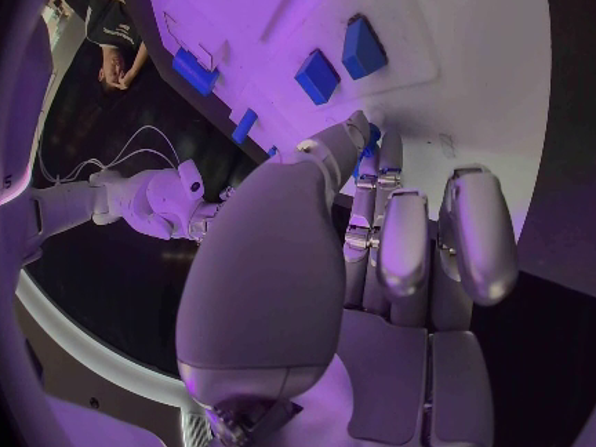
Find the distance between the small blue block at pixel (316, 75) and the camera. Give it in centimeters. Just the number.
9.9
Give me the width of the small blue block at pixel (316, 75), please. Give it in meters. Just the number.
0.021
